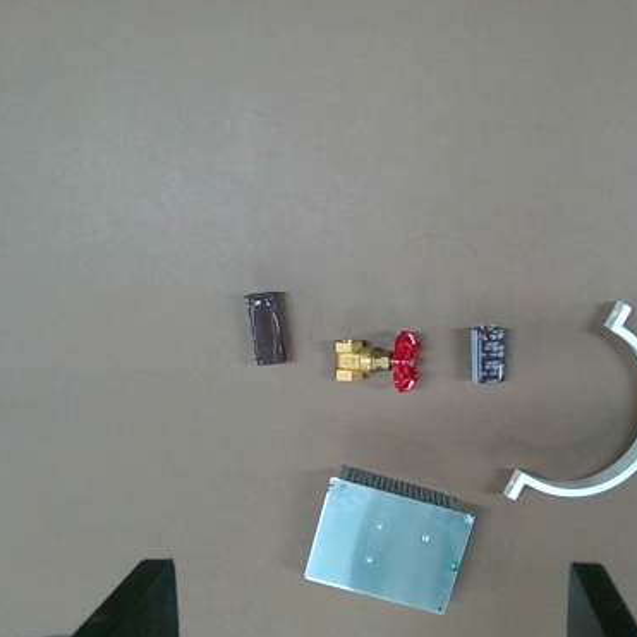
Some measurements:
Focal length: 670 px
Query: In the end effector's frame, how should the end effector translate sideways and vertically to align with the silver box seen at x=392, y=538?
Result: Shift 0.9 centimeters to the left and 14.1 centimeters down.
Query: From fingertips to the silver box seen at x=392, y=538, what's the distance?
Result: Estimated at 43.0 centimeters.
